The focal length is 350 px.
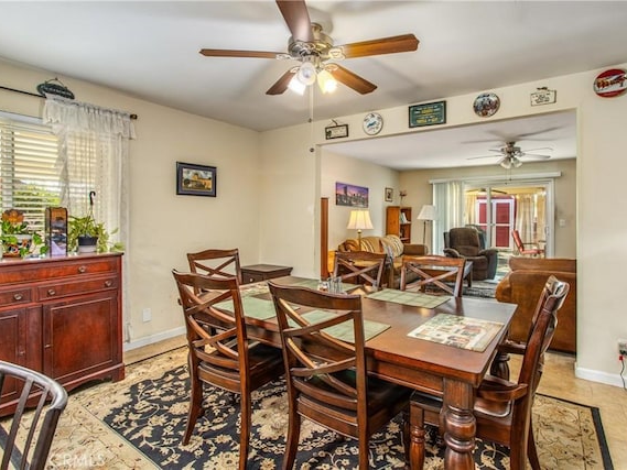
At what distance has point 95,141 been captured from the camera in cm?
313

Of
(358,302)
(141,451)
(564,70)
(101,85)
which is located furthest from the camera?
(101,85)

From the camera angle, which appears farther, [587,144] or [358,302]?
[587,144]

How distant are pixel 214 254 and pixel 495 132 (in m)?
4.10

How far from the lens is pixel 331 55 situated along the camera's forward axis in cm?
195

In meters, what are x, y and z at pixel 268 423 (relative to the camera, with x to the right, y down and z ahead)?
(-0.27, 1.16, 2.17)

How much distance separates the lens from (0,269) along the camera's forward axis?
2.23m

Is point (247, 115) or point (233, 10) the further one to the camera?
point (247, 115)

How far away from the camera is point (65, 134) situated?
296cm

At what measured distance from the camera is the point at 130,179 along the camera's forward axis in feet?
11.2

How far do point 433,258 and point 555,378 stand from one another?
148cm

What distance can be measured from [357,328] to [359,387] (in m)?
0.26

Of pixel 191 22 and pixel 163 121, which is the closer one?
pixel 191 22

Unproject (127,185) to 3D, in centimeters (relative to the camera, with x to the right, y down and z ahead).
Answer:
(-172, -46, 333)

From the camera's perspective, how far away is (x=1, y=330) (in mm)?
2238

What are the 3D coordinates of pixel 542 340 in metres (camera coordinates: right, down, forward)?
(0.85, 0.39, 1.27)

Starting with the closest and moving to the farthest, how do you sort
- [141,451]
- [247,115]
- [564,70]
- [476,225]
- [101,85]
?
[141,451], [564,70], [101,85], [247,115], [476,225]

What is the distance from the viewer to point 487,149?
19.0 feet

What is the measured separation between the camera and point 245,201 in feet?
14.7

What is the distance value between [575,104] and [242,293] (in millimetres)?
2933

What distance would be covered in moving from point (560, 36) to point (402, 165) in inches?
219

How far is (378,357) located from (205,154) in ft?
11.0

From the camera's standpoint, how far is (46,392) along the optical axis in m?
0.89
